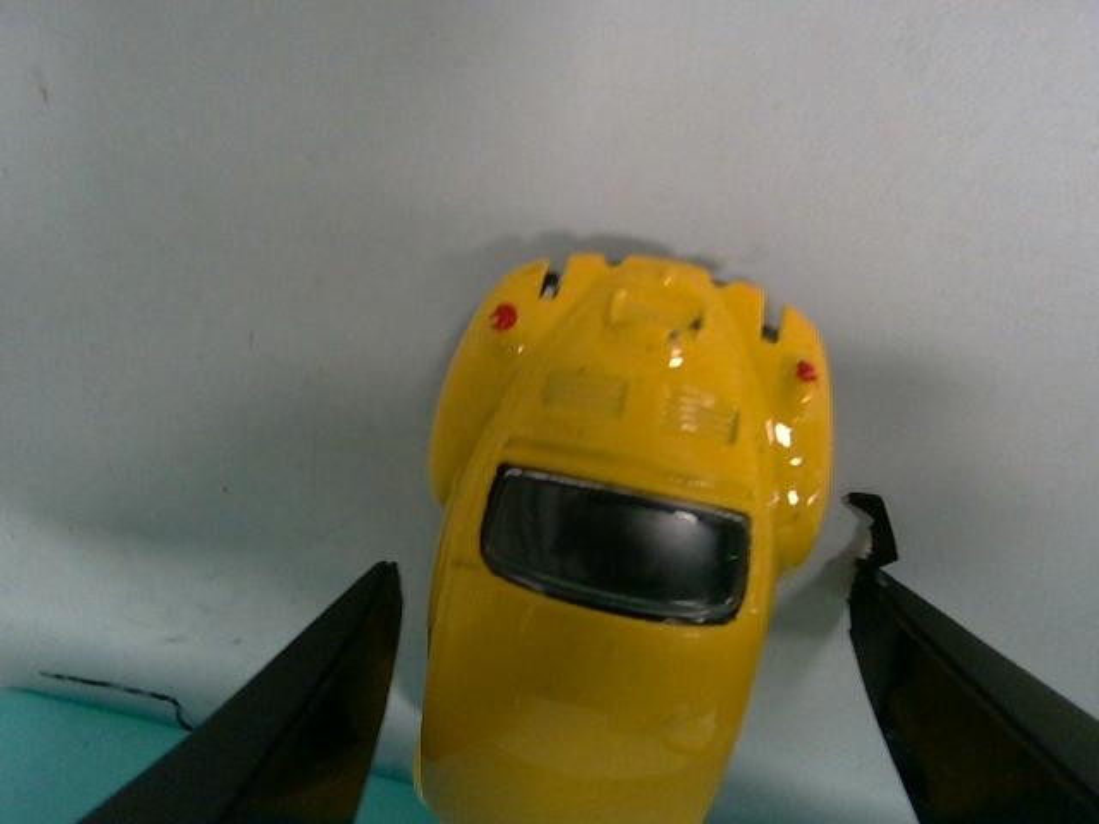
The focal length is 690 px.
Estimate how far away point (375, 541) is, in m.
0.116
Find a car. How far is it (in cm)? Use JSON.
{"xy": [625, 397], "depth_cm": 7.2}
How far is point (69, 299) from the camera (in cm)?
10.5
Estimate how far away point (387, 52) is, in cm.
8.2
